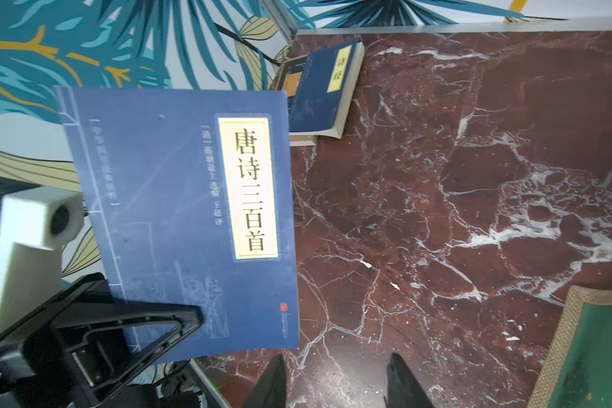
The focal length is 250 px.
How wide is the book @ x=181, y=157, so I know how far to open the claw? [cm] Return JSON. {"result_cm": 13}
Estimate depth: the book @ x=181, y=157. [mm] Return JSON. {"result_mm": 163}
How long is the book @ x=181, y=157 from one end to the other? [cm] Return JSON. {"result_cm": 18}
